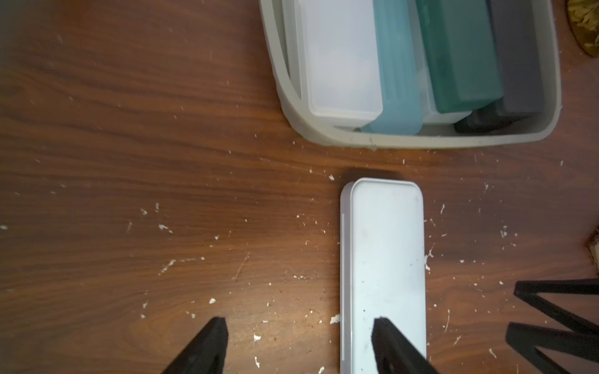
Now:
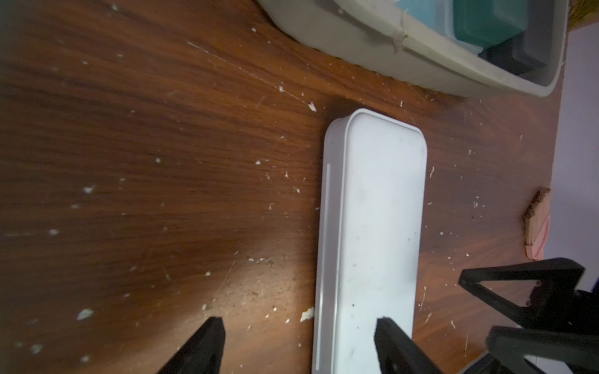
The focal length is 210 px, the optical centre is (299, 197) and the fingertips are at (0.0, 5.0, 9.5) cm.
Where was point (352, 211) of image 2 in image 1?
[359, 245]
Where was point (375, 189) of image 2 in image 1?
[375, 229]
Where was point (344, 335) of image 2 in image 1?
[358, 332]
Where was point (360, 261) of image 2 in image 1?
[367, 279]
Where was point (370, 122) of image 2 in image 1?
[367, 186]
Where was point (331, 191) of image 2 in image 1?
[345, 231]
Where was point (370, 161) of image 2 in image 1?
[370, 211]
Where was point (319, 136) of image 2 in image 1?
[337, 195]
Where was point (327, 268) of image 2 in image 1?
[345, 284]
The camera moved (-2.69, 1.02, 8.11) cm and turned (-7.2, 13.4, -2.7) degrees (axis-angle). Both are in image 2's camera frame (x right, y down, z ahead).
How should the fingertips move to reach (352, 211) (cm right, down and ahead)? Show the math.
Match in image 1: (359, 245)
Lens distortion: small
With the camera's turn undone = (359, 245) rotated by (7.2, -13.4, 2.7) degrees = (306, 218)
Parallax in x = 306 - 352 = -46 px
Pixels from centre = 306 - 299 = 7 px
Depth = (focal length * move right - pixels from centre * move ahead) / parallax = (210 * (-2.69) - 7 * 8.11) / (-46) = (-564.9 - 56.77) / (-46) = -621.67 / (-46) = 13.5 cm
Right of the camera = (x - centre x) * depth / focal length = (352 - 299) * 13.5 / 210 = 3.4 cm
Down from the camera = (y - centre y) * depth / focal length = (211 - 197) * 13.5 / 210 = 0.9 cm
From the fingertips = (right, down, depth) - fingertips = (3.4, 0.9, 13.5) - (0.0, 5.0, 9.5) = (3.4, -4.1, 4.0) cm
Would closing now pinch that exact spot? no
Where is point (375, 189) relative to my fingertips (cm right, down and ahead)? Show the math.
Match in image 1: (375, 229)
Lens distortion: small
With the camera's turn undone = (375, 229) rotated by (7.2, -13.4, 2.7) degrees = (321, 203)
Parallax in x = 321 - 375 = -54 px
Pixels from centre = 321 - 299 = 22 px
Depth = (focal length * move right - pixels from centre * move ahead) / parallax = (210 * (-2.69) - 22 * 8.11) / (-54) = (-564.9 - 178.42) / (-54) = -743.32 / (-54) = 13.8 cm
Right of the camera = (x - centre x) * depth / focal length = (375 - 299) * 13.8 / 210 = 5.0 cm
Down from the camera = (y - centre y) * depth / focal length = (189 - 197) * 13.8 / 210 = -0.5 cm
From the fingertips = (right, down, depth) - fingertips = (5.0, -0.5, 13.8) - (0.0, 5.0, 9.5) = (5.0, -5.5, 4.3) cm
Would closing now pinch that exact spot? no
